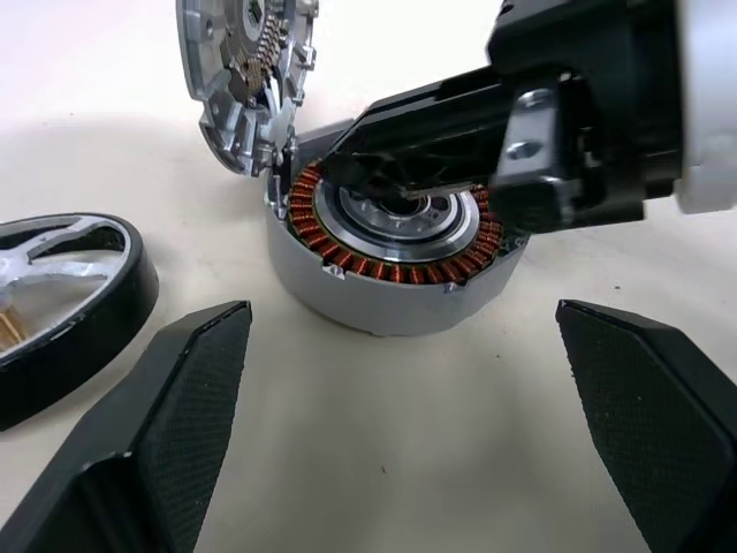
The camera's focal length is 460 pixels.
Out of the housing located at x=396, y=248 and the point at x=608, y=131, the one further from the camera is the housing located at x=396, y=248.
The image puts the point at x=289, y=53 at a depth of 15.7 cm.
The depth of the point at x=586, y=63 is 8.7 cm.
